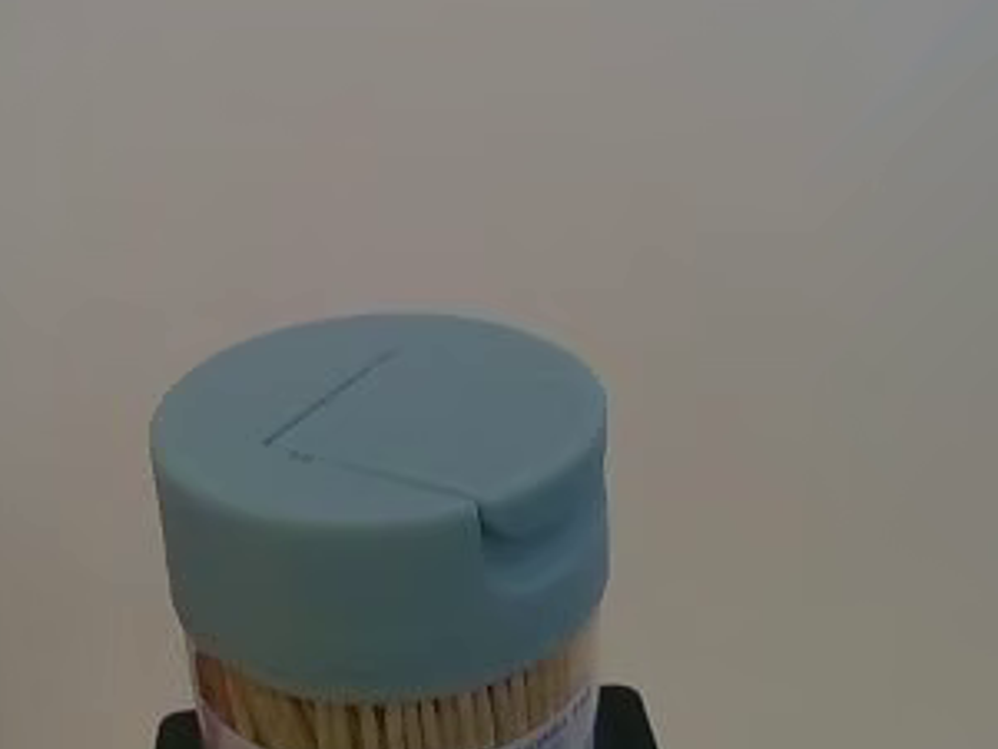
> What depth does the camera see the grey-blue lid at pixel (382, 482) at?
Approximately 11 cm
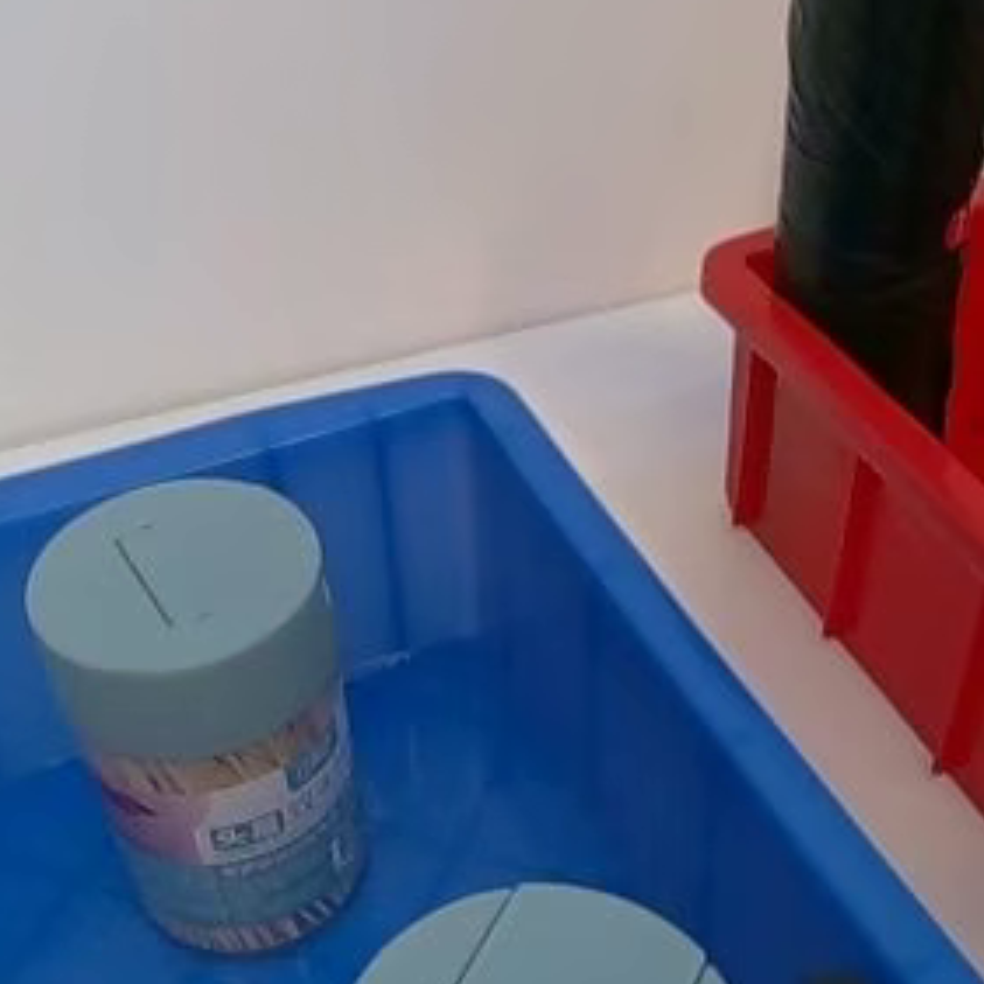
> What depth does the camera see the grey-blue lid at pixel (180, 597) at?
Approximately 22 cm
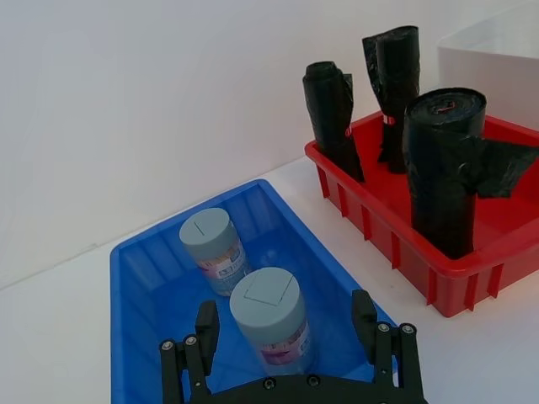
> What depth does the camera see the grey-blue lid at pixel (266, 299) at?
Approximately 22 cm
